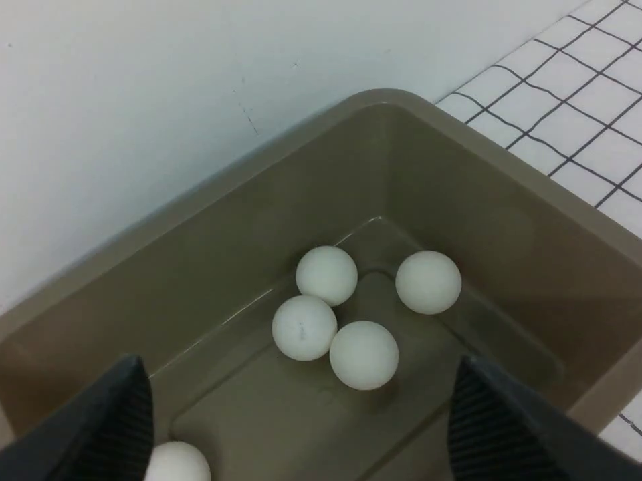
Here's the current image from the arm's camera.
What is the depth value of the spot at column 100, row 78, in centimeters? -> I'd say 29.8 cm.
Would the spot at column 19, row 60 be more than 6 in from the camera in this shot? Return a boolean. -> True
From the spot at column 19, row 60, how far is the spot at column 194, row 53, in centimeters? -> That's roughly 9.4 cm.
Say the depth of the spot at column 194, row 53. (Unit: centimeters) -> About 32.8 cm from the camera.
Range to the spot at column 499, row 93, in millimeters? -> About 569 mm.
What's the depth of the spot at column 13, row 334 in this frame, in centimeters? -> Its depth is about 30.5 cm.
